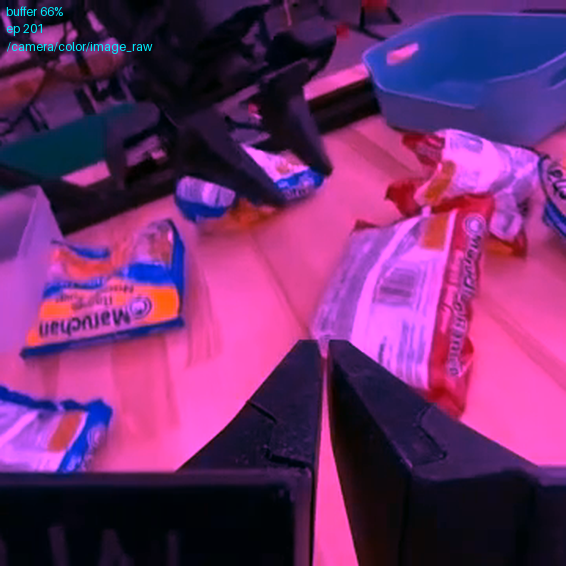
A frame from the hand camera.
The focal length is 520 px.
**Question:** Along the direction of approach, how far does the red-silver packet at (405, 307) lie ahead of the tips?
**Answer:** 184 mm.

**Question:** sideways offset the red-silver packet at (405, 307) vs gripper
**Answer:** Right by 61 mm.

